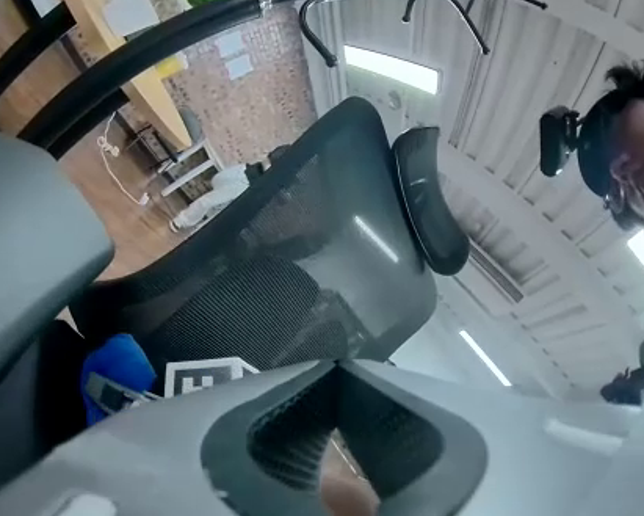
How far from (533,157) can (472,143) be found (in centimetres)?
58.8

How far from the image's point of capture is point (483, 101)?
144.2cm

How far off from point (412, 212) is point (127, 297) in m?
0.47

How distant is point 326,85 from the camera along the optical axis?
249.2 cm

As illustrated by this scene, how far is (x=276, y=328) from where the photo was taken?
0.32 metres

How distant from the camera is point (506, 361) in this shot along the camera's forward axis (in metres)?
2.70

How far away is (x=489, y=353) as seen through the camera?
2.90 metres

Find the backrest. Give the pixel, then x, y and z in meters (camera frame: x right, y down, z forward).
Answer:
[289, 240], at (-0.043, -0.022, 0.307)

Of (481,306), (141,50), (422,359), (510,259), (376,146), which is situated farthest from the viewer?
(422,359)

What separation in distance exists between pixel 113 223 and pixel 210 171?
1.72 m

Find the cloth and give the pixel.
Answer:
(118, 372)

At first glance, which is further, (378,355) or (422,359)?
(422,359)

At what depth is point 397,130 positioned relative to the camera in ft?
7.71

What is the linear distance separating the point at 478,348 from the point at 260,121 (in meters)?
4.04

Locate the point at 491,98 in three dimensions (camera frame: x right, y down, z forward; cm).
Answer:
(134.6, -123.8, 136.9)

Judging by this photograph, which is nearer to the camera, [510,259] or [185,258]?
[185,258]

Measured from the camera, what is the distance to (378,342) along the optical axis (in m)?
0.46

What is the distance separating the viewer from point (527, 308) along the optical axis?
224.3 centimetres

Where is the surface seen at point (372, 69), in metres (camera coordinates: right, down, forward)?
(0.428, -1.598, 1.626)
